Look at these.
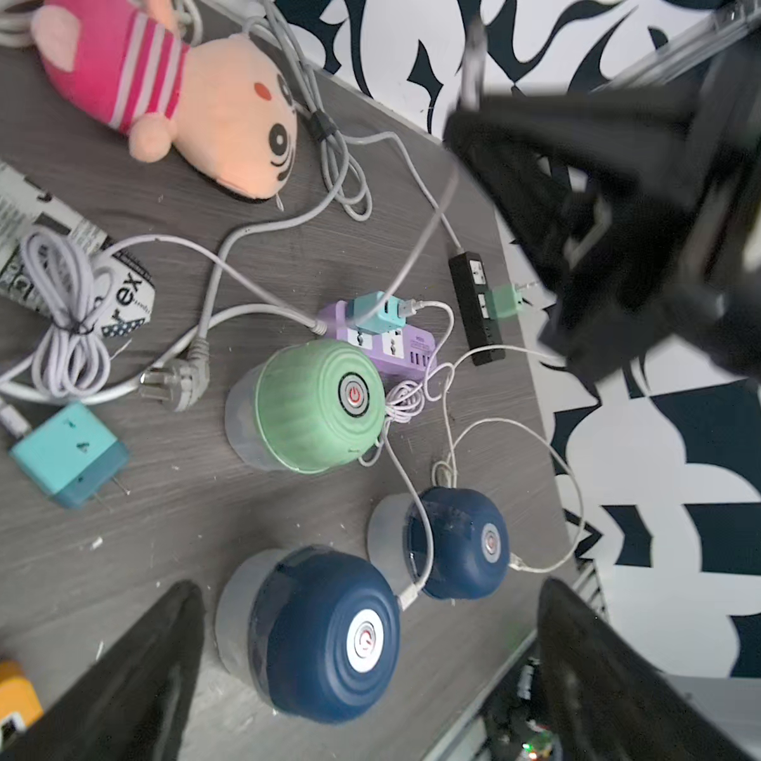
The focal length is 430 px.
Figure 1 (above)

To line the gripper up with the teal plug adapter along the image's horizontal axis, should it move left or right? left
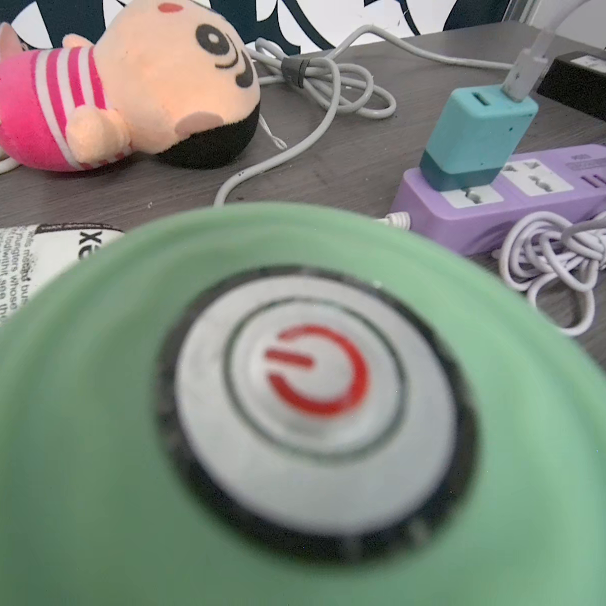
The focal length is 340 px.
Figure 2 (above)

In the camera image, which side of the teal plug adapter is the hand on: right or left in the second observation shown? left
